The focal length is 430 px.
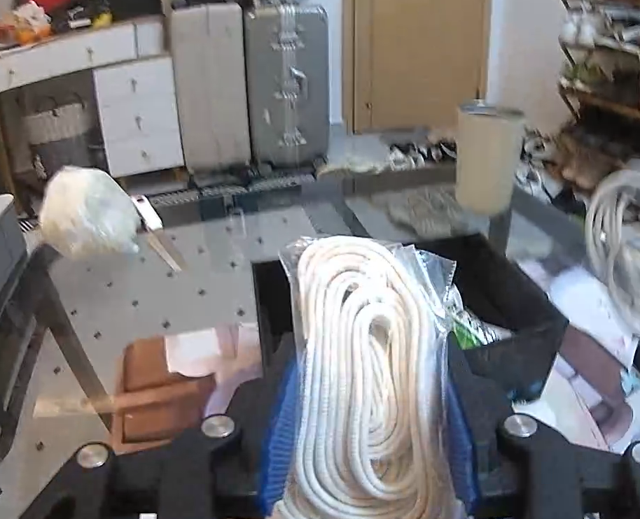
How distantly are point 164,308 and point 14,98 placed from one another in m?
1.917

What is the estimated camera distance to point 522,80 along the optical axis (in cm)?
209.1

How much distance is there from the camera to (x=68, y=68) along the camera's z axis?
4.593ft

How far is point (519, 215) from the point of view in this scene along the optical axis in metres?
0.503

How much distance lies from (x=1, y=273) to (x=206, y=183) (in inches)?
41.48

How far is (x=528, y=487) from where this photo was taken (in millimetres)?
62

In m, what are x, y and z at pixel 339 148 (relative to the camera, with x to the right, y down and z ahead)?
(0.095, -0.554, 2.107)

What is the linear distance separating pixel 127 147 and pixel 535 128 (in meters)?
2.078

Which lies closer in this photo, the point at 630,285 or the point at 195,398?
the point at 630,285

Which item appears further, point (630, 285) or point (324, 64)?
point (324, 64)

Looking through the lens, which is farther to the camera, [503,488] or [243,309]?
[243,309]

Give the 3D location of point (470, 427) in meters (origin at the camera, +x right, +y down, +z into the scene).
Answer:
(0.031, 0.036, 0.081)

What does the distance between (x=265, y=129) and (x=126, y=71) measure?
0.645 m

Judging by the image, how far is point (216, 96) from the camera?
1.634 m

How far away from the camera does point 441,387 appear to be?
4.07 inches

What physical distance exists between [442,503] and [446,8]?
2.569 metres

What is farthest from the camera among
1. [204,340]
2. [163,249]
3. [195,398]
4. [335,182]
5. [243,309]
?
[335,182]

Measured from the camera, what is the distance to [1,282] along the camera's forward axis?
2.602ft

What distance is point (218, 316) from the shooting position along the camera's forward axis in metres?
0.366

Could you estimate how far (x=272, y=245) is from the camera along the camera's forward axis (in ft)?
1.541

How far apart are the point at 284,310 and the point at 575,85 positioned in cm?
170.8

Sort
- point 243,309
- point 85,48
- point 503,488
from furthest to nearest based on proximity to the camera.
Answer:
point 85,48 > point 243,309 > point 503,488

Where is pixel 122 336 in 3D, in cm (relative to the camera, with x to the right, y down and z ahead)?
(-17.3, 6.8, 34.5)
